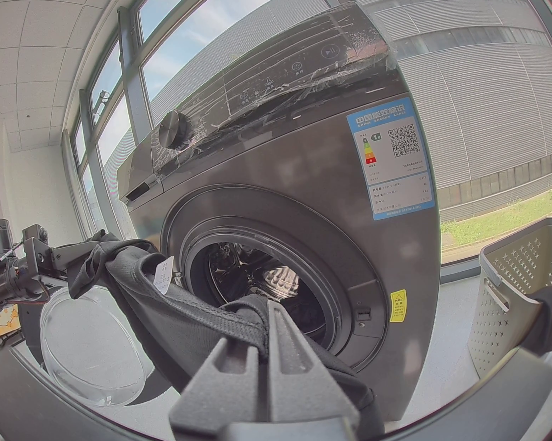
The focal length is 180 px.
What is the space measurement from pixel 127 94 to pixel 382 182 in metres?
1.803

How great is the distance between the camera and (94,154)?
174.4 cm

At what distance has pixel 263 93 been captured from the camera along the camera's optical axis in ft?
0.569

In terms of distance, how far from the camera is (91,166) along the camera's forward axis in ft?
5.741

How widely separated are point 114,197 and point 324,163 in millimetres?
2654

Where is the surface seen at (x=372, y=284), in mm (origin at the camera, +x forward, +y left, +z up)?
(212, -120, -80)

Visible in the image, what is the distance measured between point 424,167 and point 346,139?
83 millimetres

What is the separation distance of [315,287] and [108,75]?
2543 millimetres

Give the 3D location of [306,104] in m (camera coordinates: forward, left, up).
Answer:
(0.167, -0.034, 0.117)

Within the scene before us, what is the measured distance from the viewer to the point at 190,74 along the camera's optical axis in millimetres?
959

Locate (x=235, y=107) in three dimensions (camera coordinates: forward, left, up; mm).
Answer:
(191, 46, 134)

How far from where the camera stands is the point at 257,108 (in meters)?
0.181

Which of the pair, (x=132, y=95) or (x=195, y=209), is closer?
(x=195, y=209)

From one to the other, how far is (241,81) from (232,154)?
9.2 centimetres

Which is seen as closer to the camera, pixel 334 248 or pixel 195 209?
pixel 334 248

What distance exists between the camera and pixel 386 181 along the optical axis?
16.7 cm

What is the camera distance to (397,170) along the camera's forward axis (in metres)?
0.160

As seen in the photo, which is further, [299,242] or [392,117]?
[299,242]

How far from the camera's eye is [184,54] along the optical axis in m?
0.922

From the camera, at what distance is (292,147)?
7.50 inches

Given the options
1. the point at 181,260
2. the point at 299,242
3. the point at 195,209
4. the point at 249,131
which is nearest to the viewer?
the point at 249,131

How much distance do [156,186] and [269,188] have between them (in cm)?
23.3

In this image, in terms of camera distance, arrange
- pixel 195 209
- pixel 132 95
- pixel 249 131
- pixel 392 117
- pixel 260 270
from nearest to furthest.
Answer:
pixel 392 117
pixel 249 131
pixel 195 209
pixel 260 270
pixel 132 95
